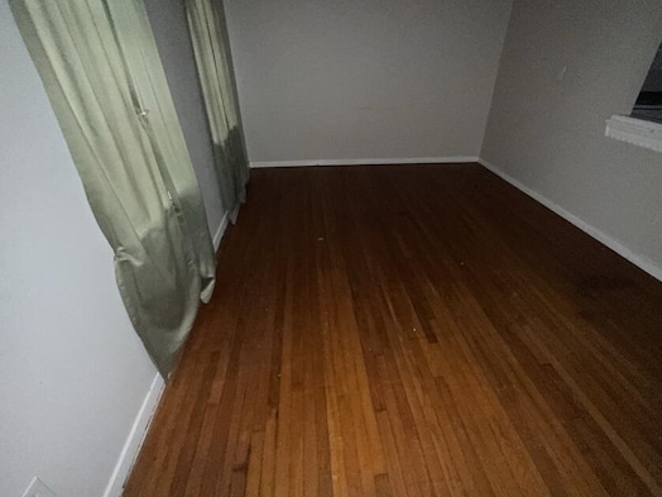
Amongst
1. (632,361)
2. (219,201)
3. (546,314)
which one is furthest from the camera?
(219,201)

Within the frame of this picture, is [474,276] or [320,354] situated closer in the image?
[320,354]

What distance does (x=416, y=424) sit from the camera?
1347mm

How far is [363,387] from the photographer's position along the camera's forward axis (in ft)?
4.94

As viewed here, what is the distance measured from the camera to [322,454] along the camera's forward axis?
1.27m

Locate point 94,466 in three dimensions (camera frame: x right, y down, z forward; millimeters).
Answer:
(-753, 700, 1117)

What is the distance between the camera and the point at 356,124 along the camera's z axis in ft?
13.5

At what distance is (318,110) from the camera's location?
4.00m

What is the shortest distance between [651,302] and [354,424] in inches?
82.8

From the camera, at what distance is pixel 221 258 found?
8.13 feet

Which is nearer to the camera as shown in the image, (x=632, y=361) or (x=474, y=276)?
(x=632, y=361)

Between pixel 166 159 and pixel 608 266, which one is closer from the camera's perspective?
pixel 166 159

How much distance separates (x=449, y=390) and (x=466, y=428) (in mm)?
180

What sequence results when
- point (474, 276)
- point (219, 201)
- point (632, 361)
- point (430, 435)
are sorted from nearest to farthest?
1. point (430, 435)
2. point (632, 361)
3. point (474, 276)
4. point (219, 201)

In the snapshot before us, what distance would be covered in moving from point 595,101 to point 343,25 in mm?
2622

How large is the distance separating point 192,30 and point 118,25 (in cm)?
119

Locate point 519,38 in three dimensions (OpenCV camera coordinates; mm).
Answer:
(2130, -2351, 3437)

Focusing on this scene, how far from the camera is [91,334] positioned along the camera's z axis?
3.65 ft

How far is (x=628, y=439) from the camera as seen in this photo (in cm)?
124

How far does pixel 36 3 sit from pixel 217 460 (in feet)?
4.95

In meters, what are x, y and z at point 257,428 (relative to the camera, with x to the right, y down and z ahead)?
(-0.30, 0.75, 1.38)

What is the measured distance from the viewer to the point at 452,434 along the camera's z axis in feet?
4.27

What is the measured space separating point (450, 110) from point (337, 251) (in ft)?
9.30
